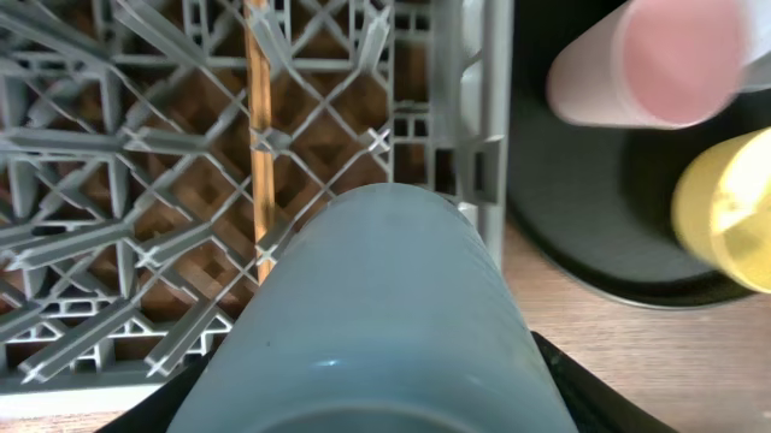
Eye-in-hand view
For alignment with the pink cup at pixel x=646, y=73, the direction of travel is right.
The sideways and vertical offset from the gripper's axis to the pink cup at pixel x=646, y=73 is 5.2in right and 2.0in up.
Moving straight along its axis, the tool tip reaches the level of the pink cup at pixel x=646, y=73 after 5.5in.
